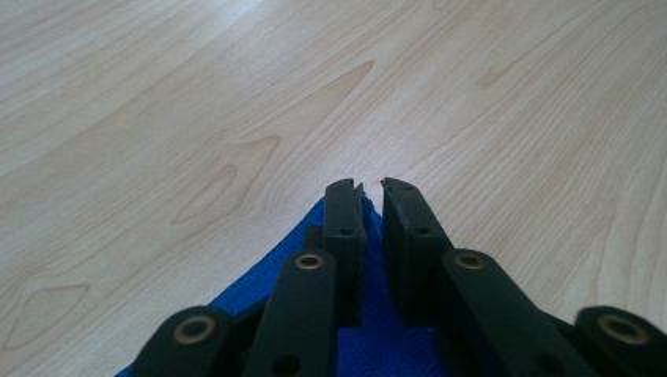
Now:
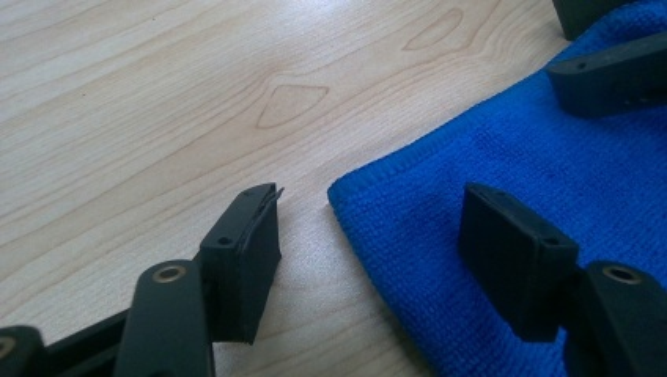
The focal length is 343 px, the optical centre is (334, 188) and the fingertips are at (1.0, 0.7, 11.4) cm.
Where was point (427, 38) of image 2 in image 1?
[197, 205]
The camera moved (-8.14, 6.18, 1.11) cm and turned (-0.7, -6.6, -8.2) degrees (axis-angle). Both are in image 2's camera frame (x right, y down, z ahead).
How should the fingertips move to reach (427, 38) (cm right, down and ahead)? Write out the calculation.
In image 1: (197, 205)
Lens distortion: small
Corrected for the turn = (197, 205) rotated by (0.7, 6.6, 8.2) degrees = (240, 184)
Parallax in x = 240 - 427 = -187 px
Pixels from centre = 240 - 334 = -94 px
Depth = (focal length * move right - pixels from centre * move ahead) / parallax = (343 * (-8.14) - (-94) * 1.11) / (-187) = (-2792.02 - (-104.34)) / (-187) = -2687.68 / (-187) = 14.4 cm
Right of the camera = (x - centre x) * depth / focal length = (427 - 334) * 14.4 / 343 = 3.9 cm
Down from the camera = (y - centre y) * depth / focal length = (38 - 188) * 14.4 / 343 = -6.3 cm
Offset = (right, down, depth) - fingertips = (3.9, -6.3, 14.4) - (1.0, 0.7, 11.4) = (2.9, -7.0, 3.0) cm
Would the fingertips close on that exact spot? no
